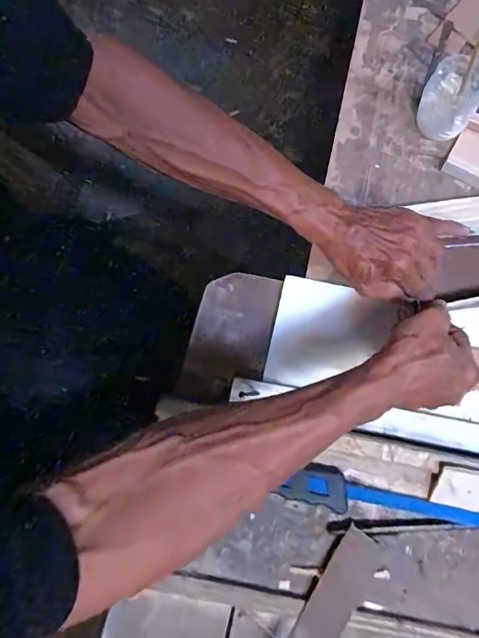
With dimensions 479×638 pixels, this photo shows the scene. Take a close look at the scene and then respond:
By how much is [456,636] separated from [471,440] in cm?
15.9

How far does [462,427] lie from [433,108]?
1.132 feet

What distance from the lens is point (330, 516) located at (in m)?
0.460

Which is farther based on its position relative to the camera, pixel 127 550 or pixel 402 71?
pixel 402 71

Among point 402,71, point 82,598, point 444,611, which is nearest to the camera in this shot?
point 82,598

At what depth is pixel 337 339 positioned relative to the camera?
1.592 ft

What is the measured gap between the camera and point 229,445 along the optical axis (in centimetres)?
30.7

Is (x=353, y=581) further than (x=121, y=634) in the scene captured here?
No

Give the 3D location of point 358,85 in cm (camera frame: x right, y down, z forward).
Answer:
(15.0, -30.1, 50.3)

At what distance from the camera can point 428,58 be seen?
1.598 ft

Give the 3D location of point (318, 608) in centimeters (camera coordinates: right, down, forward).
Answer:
(8.1, 24.6, 45.2)

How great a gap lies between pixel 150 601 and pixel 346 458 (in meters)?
0.217

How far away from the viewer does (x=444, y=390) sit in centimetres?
35.8

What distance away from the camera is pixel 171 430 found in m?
0.320

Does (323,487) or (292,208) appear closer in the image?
(292,208)

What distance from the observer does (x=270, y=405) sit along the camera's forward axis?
0.337 m

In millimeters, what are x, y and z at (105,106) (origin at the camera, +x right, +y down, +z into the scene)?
(-91, -154, 320)

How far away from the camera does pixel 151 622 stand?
50.5cm

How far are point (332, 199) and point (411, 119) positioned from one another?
0.206 m

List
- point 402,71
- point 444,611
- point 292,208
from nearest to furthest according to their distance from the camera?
point 292,208
point 444,611
point 402,71

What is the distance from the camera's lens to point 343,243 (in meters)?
0.393

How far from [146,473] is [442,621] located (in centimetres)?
32.3

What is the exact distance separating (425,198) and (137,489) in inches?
15.75
